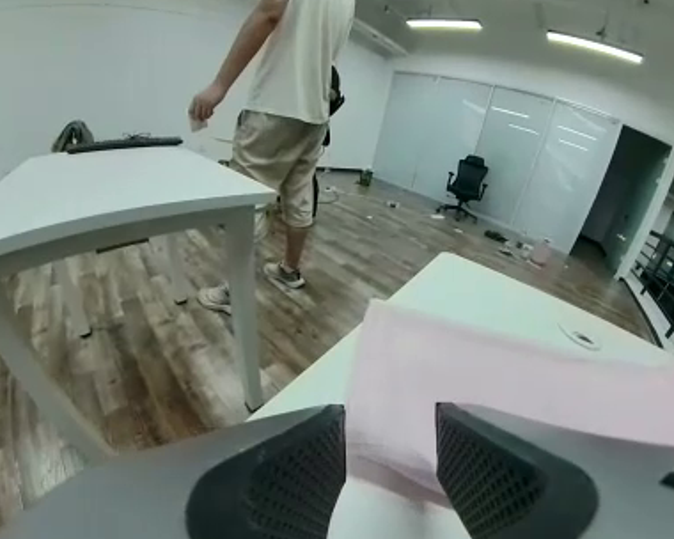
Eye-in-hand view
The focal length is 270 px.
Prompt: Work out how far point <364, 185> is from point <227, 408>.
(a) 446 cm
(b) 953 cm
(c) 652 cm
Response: a

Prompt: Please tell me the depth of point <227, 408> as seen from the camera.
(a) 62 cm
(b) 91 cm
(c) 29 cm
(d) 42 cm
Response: b

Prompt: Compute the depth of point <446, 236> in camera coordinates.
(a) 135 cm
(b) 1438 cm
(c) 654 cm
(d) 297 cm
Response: d

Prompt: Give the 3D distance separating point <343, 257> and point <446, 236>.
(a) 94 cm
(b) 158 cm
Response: b

